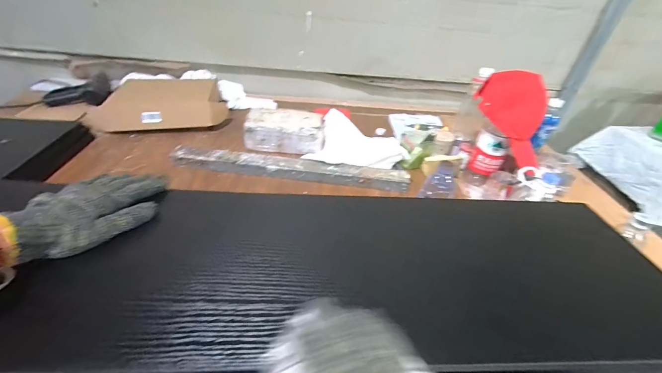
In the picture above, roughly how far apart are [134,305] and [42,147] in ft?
2.502

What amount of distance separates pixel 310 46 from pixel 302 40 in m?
0.045

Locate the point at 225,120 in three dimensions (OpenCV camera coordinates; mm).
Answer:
(-389, -243, 1082)

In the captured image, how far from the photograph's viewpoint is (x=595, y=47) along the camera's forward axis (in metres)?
1.294

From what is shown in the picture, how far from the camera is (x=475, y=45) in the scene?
1242 mm

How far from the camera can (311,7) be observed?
125.3 cm

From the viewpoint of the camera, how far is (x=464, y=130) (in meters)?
0.937

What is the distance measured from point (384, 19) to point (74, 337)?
4.686 ft

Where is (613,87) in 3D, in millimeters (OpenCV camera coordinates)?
(1317, -461, 1366)

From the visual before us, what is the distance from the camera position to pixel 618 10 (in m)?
1.226

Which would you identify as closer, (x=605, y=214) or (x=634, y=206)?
(x=605, y=214)

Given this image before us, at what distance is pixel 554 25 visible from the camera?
125.0cm

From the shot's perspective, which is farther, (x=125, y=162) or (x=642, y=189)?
(x=642, y=189)

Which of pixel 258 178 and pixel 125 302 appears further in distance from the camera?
pixel 258 178

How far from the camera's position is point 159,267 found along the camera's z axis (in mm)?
387

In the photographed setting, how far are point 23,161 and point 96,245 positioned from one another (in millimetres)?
772

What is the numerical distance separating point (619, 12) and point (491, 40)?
557 mm

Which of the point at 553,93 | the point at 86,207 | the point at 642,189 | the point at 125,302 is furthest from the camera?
the point at 553,93

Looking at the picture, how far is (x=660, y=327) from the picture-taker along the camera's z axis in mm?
427

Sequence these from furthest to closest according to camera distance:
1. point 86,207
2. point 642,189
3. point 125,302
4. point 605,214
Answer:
point 642,189
point 605,214
point 125,302
point 86,207

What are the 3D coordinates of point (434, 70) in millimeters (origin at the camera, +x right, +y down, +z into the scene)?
(469, -528, 1332)

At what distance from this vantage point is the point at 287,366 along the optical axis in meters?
0.221

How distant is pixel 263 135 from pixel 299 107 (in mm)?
402
